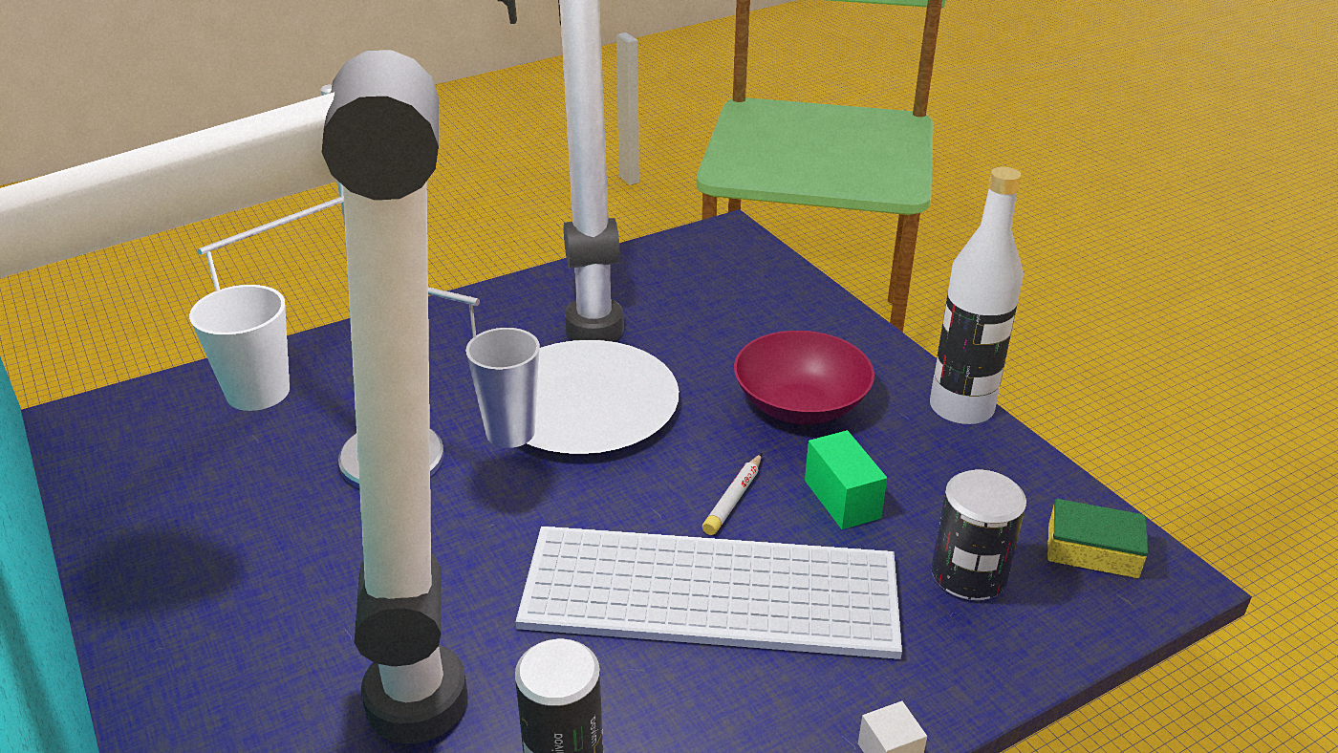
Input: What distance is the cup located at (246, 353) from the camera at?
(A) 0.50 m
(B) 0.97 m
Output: B
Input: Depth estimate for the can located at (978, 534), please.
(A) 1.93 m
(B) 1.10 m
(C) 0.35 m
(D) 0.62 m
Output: B
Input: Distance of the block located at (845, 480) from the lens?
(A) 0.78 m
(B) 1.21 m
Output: B
